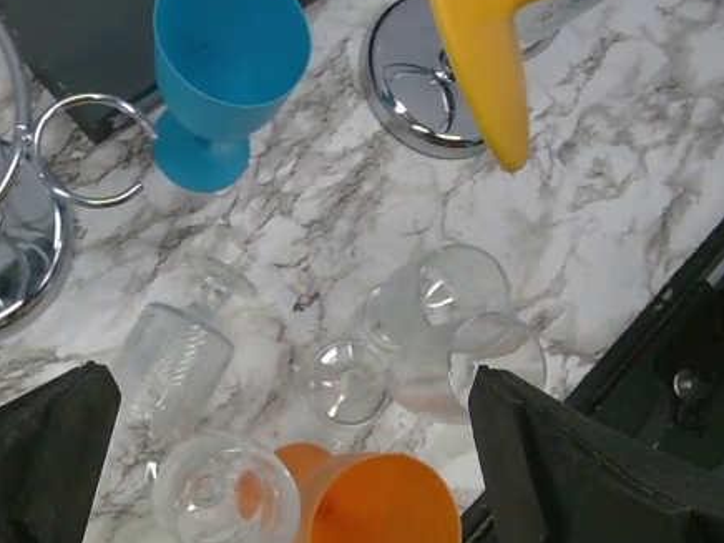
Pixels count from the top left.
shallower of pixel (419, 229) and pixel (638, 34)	pixel (419, 229)
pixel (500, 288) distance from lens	559 millimeters
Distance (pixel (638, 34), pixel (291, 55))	453 millimeters
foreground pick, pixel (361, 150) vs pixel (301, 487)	pixel (301, 487)
